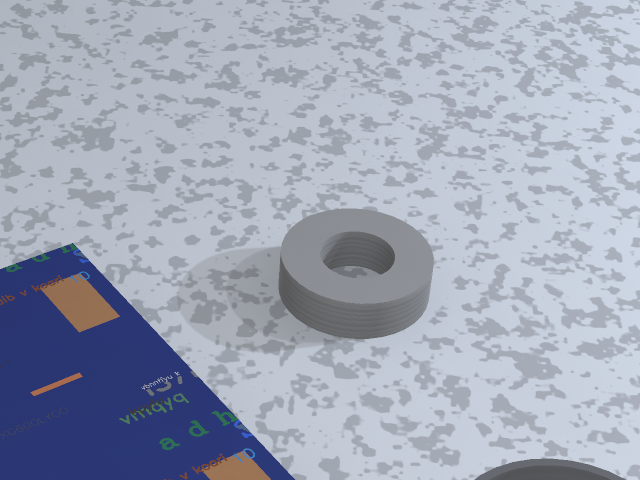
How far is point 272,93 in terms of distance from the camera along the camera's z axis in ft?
2.855

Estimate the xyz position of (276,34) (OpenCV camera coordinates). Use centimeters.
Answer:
(-2.3, -10.7, 91.5)

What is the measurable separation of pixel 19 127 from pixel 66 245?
11.6 centimetres

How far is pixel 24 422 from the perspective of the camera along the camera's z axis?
652 mm

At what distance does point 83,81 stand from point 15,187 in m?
0.093

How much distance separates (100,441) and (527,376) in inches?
7.10

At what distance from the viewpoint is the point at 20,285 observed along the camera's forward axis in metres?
0.714

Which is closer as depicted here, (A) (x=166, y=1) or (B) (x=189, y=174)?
(B) (x=189, y=174)

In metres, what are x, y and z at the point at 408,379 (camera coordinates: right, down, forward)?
(0.036, 0.056, 0.710)

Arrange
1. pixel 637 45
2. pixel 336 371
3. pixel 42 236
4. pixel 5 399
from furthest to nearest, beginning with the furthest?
pixel 637 45 > pixel 42 236 > pixel 336 371 > pixel 5 399

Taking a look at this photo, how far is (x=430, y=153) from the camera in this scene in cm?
83.8

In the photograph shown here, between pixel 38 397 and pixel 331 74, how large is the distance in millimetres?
289

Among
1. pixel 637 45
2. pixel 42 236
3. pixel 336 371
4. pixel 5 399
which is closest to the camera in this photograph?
pixel 5 399

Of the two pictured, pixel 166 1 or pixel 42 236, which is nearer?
pixel 42 236

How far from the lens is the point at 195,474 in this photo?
0.637 meters

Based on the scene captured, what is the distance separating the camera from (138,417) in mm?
658

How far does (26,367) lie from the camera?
2.218ft

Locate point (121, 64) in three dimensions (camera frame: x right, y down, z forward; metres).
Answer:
(-0.100, -0.088, 0.882)

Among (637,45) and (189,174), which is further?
(637,45)

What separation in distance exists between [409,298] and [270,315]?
59 mm

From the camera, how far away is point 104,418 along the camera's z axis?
0.657 meters

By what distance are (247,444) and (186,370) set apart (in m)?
0.046

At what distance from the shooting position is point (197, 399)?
66.8 centimetres
